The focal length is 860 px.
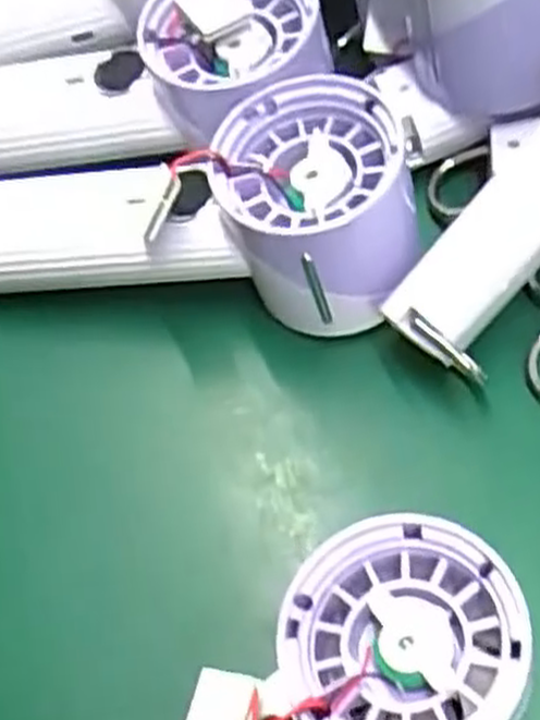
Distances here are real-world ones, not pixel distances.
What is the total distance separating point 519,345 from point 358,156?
8.6 centimetres

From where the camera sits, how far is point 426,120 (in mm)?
334

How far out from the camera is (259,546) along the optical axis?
281mm

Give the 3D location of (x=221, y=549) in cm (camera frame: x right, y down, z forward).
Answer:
(-1.6, 6.5, 28.9)

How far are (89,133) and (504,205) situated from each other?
5.99 inches

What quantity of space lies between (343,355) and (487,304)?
6.0 cm

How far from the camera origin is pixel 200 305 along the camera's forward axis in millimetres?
324

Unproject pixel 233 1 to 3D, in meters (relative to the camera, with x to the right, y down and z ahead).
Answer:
(-0.011, -0.120, 0.316)

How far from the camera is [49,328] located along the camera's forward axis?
337 millimetres

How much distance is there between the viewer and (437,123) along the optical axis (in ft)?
1.087

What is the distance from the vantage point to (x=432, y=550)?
0.220 metres

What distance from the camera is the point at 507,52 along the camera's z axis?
30.5 cm

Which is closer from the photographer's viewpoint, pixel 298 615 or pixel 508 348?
pixel 298 615

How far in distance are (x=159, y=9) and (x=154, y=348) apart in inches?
4.58

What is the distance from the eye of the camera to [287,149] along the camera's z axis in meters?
0.298

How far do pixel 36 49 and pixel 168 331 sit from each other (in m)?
0.123

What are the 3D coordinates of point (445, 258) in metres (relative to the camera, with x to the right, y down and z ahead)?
(0.058, -0.032, 0.282)

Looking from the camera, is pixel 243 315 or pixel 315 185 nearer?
pixel 315 185

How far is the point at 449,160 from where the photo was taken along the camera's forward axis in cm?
34.2

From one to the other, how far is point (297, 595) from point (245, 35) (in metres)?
0.202

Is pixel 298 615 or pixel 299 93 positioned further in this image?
pixel 299 93

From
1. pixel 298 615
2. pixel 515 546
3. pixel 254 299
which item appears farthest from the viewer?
pixel 254 299

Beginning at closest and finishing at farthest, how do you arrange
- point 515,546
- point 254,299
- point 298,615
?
point 298,615, point 515,546, point 254,299
